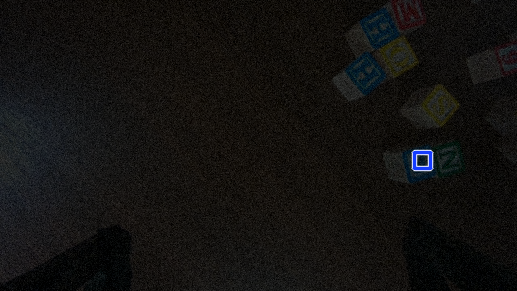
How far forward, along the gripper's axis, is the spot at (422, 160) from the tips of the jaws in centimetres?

14.1

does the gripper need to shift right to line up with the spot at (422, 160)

Yes

